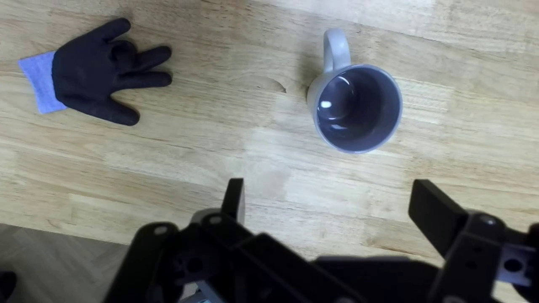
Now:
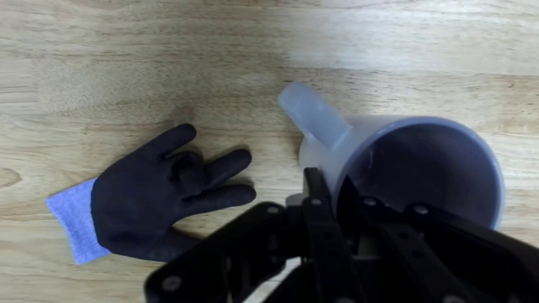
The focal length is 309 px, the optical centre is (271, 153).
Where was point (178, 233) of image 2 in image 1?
[115, 102]
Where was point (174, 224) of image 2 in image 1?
[112, 95]
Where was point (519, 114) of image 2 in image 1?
[361, 54]
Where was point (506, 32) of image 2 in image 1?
out of view
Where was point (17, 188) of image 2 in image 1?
out of view
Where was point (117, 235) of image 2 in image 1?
[70, 95]
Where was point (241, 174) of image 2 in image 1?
[165, 65]
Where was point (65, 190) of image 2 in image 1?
[33, 56]
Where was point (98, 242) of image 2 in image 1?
[56, 98]
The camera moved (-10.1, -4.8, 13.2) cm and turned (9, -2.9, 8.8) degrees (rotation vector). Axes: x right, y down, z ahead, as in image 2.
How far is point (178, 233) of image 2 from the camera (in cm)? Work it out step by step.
In image 1: (115, 102)
Lens distortion: small
Without the rotation = (115, 102) rotated by (-9, 2.9, -8.8) degrees = (133, 174)
Parallax in y = 174 − 233 = -59 px
Pixels from centre = 174 − 153 = 21 px
Depth = (focal length × move down − pixels from centre × move ahead) / parallax = (309 × (-4.8) − 21 × 13.2) / (-59) = (-1483.2 − 277.2) / (-59) = -1760.4 / (-59) = 29.8 cm
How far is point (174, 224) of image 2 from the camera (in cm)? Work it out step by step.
In image 1: (112, 95)
Lens distortion: small
Without the rotation = (112, 95) rotated by (-9, 2.9, -8.8) degrees = (130, 168)
Parallax in y = 168 − 224 = -56 px
Pixels from centre = 168 − 153 = 15 px
Depth = (focal length × move down − pixels from centre × move ahead) / parallax = (309 × (-4.8) − 15 × 13.2) / (-56) = (-1483.2 − 198) / (-56) = -1681.2 / (-56) = 30.0 cm
